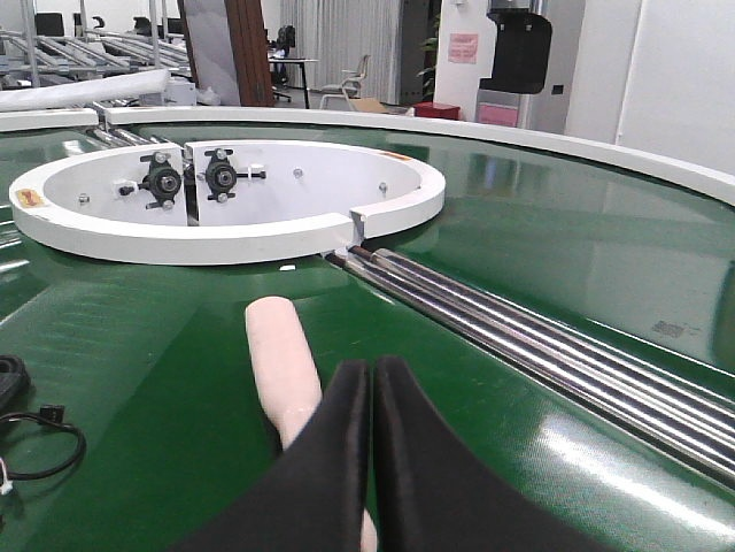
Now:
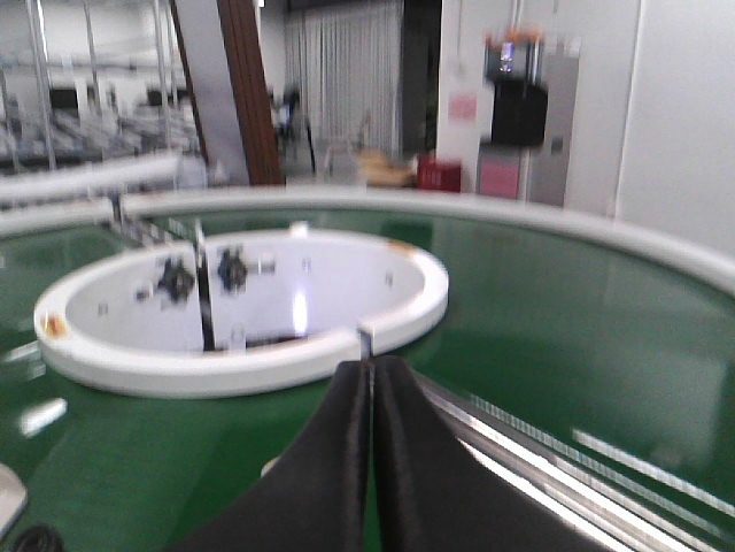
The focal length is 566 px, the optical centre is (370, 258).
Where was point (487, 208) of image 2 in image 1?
[486, 131]
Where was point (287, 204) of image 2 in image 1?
[279, 117]
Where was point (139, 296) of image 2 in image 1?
[123, 190]
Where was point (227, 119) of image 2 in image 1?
[219, 35]
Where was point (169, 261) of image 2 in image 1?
[154, 157]
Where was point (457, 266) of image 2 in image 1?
[453, 178]
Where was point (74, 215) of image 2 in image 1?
[55, 118]
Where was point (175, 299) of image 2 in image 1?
[160, 197]
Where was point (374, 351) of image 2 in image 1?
[367, 233]
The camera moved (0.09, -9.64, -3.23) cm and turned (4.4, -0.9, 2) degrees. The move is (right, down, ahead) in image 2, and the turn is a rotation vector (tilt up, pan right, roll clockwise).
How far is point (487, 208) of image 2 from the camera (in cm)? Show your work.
Match in image 1: (486, 131)
Lens distortion: small
With the camera's turn undone = (486, 131) rotated by (-4.4, 0.9, -2) degrees = (490, 172)
Disparity in y = 172 - 208 = -36 px
Pixels from centre = 172 - 258 = -86 px
Depth = (focal length · move down - pixels from centre · move ahead) / disparity = (566 · (-9.64) - (-86) · (-3.23)) / (-36) = (-5456.24 - 277.78) / (-36) = -5734.02 / (-36) = 159.3 cm
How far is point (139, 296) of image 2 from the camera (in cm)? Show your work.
Match in image 1: (123, 190)
Lens distortion: small
With the camera's turn undone = (123, 190) rotated by (-4.4, 0.9, -2) degrees = (133, 242)
Disparity in y = 242 - 296 = -54 px
Pixels from centre = 242 - 258 = -16 px
Depth = (focal length · move down - pixels from centre · move ahead) / disparity = (566 · (-9.64) - (-16) · (-3.23)) / (-54) = (-5456.24 - 51.68) / (-54) = -5507.92 / (-54) = 102.0 cm
